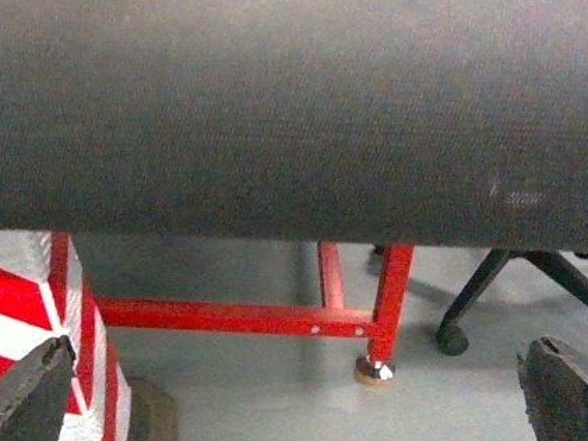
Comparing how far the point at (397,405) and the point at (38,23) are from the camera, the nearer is the point at (38,23).
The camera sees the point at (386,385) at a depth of 117.5cm.
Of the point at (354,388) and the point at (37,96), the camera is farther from the point at (354,388).
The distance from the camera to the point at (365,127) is 19.6cm.
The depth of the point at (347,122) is 19.6cm.
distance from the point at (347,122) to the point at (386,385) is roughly 106.4cm
